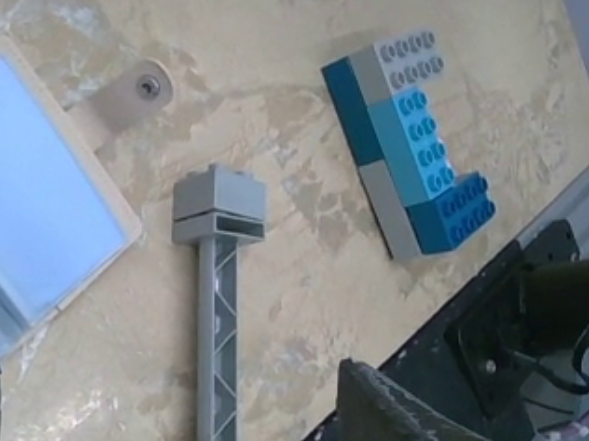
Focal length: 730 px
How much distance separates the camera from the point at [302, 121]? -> 0.427 meters
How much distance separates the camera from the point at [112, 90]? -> 0.317 meters
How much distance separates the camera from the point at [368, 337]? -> 0.436 meters
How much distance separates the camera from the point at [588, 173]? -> 0.696 meters
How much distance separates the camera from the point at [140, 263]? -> 0.328 meters
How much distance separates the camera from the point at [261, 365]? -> 0.371 meters
